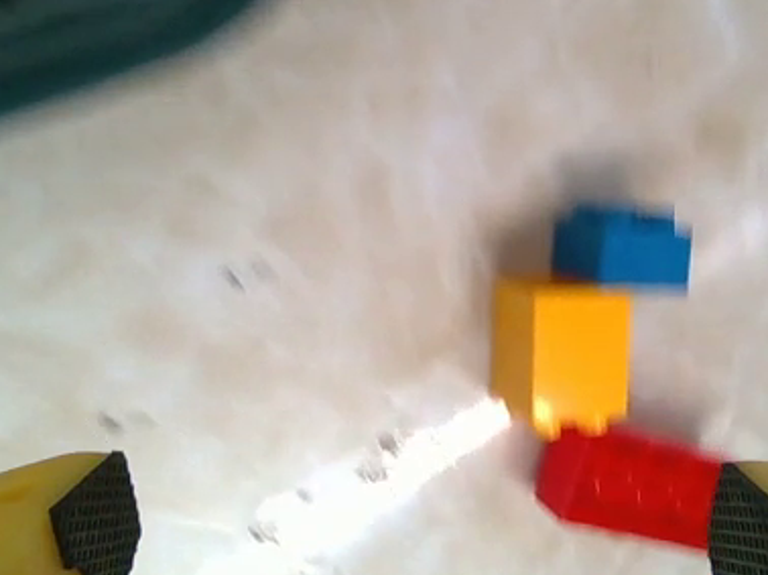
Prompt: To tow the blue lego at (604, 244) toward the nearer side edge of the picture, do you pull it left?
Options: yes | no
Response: no

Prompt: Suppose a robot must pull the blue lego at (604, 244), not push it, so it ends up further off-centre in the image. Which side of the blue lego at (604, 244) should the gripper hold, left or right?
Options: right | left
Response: right

